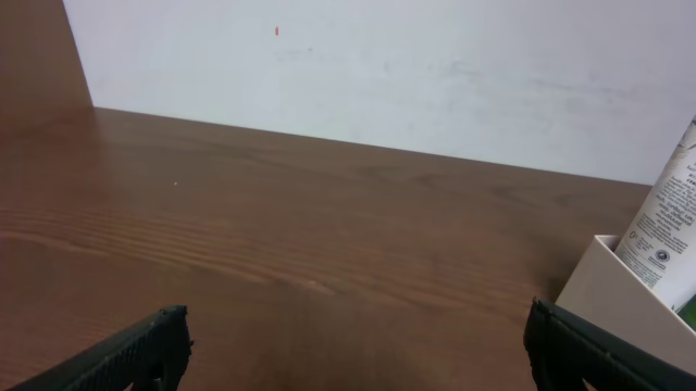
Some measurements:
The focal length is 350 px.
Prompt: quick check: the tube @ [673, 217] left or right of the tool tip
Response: right

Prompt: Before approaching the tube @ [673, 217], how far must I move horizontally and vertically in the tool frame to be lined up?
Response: right by 0.211 m and down by 0.040 m

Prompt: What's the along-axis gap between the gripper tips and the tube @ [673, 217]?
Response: 0.128 m

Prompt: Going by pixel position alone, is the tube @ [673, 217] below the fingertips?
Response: no

